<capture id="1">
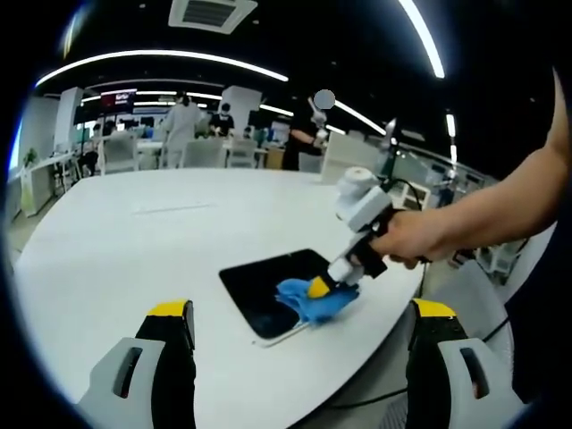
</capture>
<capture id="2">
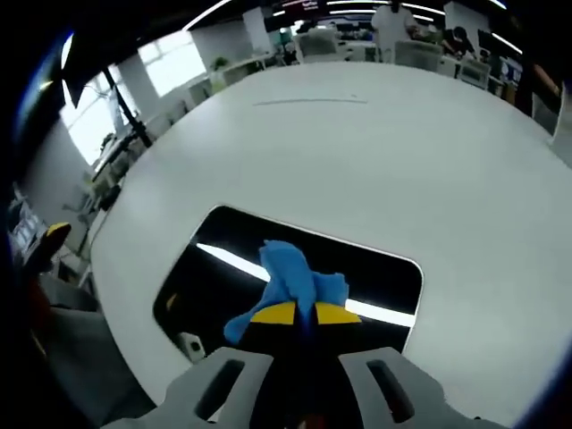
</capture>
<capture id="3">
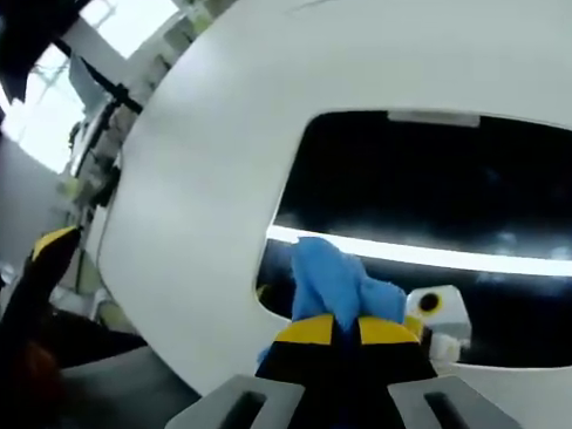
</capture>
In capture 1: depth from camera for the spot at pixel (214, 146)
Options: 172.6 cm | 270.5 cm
172.6 cm

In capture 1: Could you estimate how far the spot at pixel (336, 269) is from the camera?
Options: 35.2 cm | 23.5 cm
23.5 cm

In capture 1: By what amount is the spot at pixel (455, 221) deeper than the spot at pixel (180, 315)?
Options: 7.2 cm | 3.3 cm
7.2 cm

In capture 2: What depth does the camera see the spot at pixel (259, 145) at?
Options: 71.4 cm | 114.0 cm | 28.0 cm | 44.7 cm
28.0 cm

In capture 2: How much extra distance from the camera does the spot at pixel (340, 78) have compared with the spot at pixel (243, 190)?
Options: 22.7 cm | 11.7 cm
22.7 cm

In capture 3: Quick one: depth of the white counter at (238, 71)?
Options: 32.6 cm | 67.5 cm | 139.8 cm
32.6 cm

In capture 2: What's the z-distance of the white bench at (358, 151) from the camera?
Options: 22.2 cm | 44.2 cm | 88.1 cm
22.2 cm

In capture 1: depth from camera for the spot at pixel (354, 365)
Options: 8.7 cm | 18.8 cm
18.8 cm

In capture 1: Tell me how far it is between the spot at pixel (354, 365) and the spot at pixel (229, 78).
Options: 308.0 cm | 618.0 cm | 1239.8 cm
618.0 cm

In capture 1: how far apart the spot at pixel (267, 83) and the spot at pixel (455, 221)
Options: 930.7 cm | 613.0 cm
613.0 cm

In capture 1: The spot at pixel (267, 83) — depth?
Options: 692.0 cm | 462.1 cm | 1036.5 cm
462.1 cm

